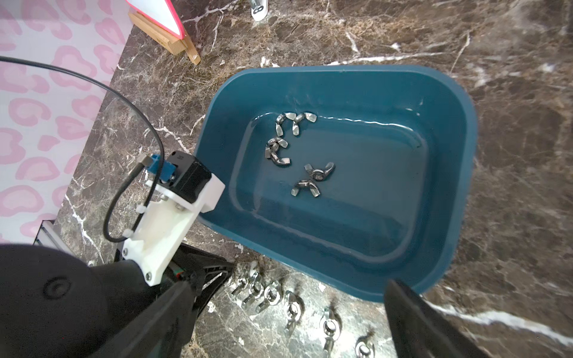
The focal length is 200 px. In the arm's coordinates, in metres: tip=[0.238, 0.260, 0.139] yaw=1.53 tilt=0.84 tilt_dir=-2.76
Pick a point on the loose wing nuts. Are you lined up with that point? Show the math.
Loose wing nuts: pixel (319, 171)
Spot straight below the gripper: (317, 277)
Offset right in the image ≈ -0.011 m
Offset up in the image ≈ 0.096 m
Image right, in the arm's axes = (cos(yaw), sin(yaw)) = (cos(1.53), sin(1.53)) = (0.041, 0.999)
Image up, in the arm's axes = (-sin(yaw), cos(yaw)) = (-0.999, 0.041)
Move = offset right · image right + offset up · image up = -0.011 · (0.041, 0.999) + 0.096 · (-0.999, 0.041) = (-0.096, -0.007) m
New position = tip + move = (0.238, 0.260) + (-0.096, -0.007) = (0.142, 0.253) m
Length of the move = √((-0.096)² + (-0.007)²) = 0.096 m
Lined up (within 0.02 m)? 0.096 ≥ 0.02, so no
